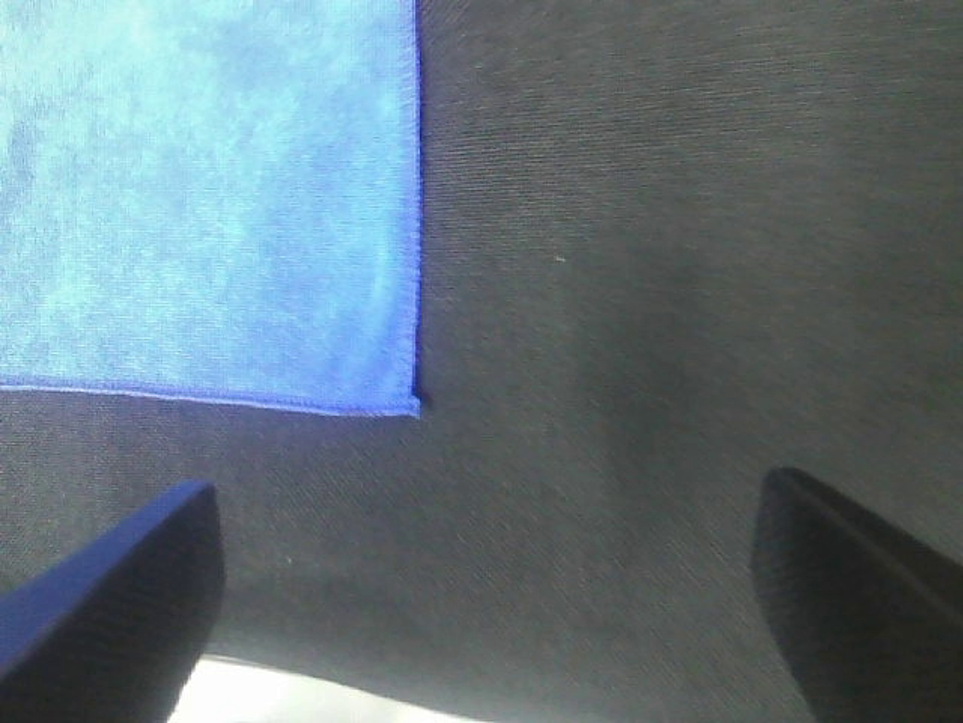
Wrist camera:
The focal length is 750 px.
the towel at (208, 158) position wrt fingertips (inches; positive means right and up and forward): [-3.7, +1.4, +6.9]
